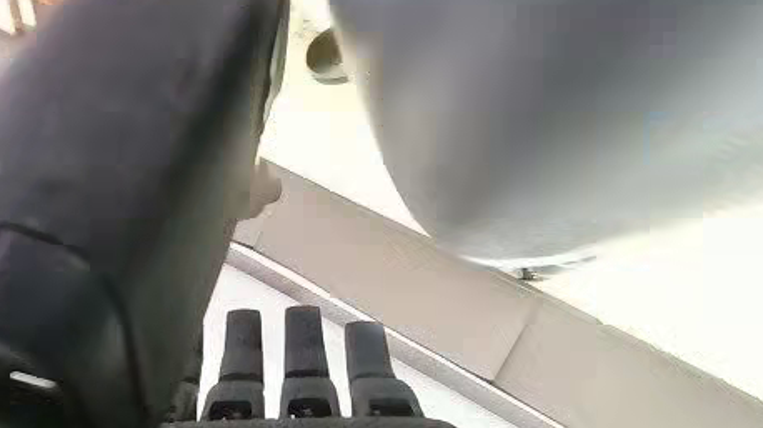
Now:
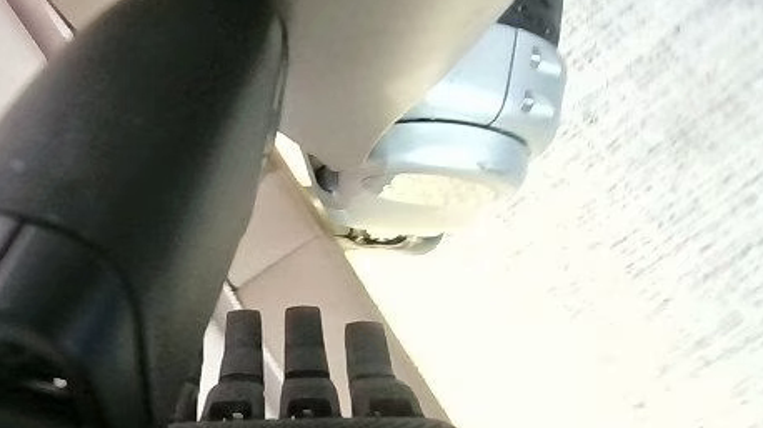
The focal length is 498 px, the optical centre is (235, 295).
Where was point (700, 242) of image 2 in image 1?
out of view
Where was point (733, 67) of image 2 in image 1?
out of view
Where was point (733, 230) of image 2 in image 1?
out of view
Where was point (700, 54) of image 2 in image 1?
out of view
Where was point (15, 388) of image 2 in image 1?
on the gripper
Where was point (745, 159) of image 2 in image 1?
out of view
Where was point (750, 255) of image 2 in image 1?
out of view
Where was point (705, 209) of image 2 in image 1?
out of view
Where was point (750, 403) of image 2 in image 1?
out of view
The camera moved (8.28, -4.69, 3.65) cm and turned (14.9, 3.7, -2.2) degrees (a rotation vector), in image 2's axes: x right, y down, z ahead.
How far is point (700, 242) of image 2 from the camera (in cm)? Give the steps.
In image 1: out of view, so can't triangulate
Depth ≈ 47.3 cm
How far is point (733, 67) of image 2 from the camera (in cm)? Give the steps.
In image 1: out of view, so can't triangulate
Depth ≈ 44.8 cm
